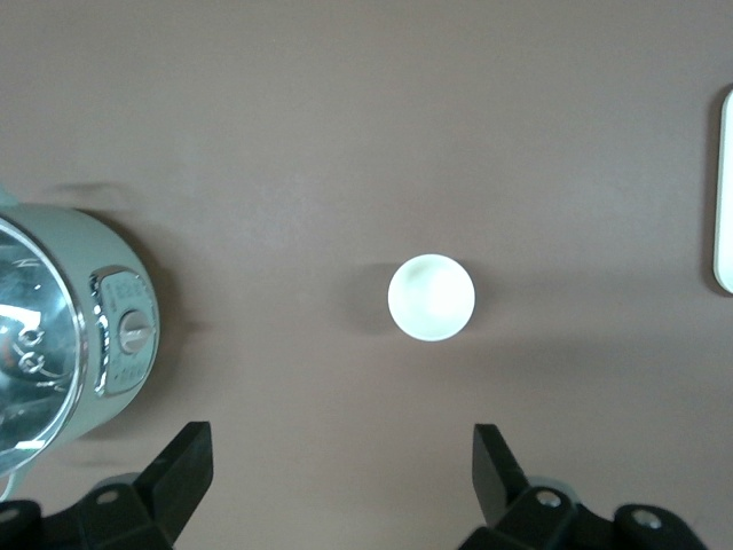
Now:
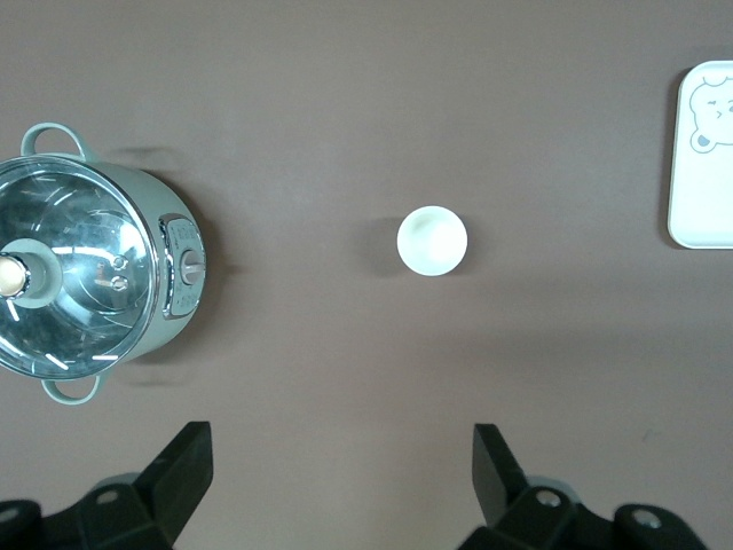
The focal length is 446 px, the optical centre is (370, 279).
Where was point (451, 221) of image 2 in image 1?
[454, 271]
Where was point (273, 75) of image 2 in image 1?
[239, 96]
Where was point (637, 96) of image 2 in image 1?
[672, 117]
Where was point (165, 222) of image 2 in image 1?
[99, 278]
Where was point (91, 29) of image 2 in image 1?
[22, 45]
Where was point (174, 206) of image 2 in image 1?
[117, 256]
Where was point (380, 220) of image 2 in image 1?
[369, 266]
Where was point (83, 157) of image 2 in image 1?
out of view
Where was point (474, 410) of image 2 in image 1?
hidden
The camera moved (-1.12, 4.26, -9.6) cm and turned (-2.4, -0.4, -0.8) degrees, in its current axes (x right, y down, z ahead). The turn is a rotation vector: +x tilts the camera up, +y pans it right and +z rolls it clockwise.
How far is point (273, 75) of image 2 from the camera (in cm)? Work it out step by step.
In image 1: (239, 96)
Lens distortion: small
Corrected for the turn = (239, 96) rotated by (2.4, 0.4, 0.8) degrees = (243, 72)
Parallax in x = 243 - 273 = -30 px
Pixels from centre = 243 - 370 = -127 px
Depth = (focal length × move right - pixels from centre × move ahead) / parallax = (446 × (-1.12) - (-127) × (-9.6)) / (-30) = (-499.52 - 1219.2) / (-30) = -1718.72 / (-30) = 57.3 cm
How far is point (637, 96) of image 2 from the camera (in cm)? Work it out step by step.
In image 1: (672, 117)
Lens distortion: small
Corrected for the turn = (672, 117) rotated by (2.4, 0.4, 0.8) degrees = (684, 99)
Parallax in x = 684 - 637 = 47 px
Pixels from centre = 684 - 370 = 314 px
Depth = (focal length × move right - pixels from centre × move ahead) / parallax = (446 × (-1.12) - 314 × (-9.6)) / 47 = (-499.52 - (-3014.4)) / 47 = 2514.88 / 47 = 53.5 cm
